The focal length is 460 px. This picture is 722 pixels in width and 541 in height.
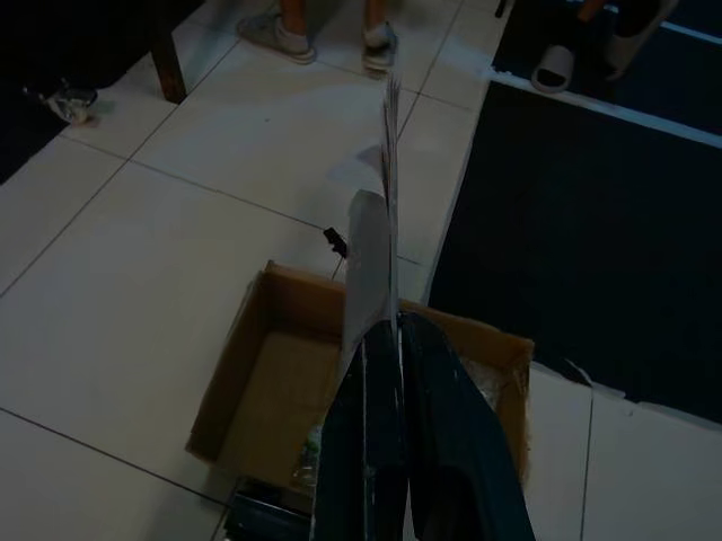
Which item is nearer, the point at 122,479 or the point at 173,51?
the point at 122,479

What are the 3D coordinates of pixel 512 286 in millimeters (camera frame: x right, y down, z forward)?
(309, 33, 929)

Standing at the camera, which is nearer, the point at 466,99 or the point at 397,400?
the point at 397,400

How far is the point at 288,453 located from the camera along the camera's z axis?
28.75 inches

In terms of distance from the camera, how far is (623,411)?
835mm

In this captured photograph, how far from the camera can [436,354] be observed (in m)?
0.082

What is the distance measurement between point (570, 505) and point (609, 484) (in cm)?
8.4

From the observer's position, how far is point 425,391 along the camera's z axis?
0.074 metres

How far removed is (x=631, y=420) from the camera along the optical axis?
82.9cm

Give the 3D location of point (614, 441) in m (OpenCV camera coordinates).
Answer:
(0.452, 0.303, 0.813)

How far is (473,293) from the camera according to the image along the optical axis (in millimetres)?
915

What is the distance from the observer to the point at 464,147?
1.119 m

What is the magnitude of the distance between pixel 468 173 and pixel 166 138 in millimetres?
706

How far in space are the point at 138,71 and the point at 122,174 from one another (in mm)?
338

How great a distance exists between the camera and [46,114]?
104.0 cm

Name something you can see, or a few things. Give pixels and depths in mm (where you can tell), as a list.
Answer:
- wrapper [371, 241]
- box [243, 384]: 758 mm

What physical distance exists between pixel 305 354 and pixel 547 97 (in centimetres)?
97.2

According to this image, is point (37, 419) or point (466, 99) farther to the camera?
point (466, 99)
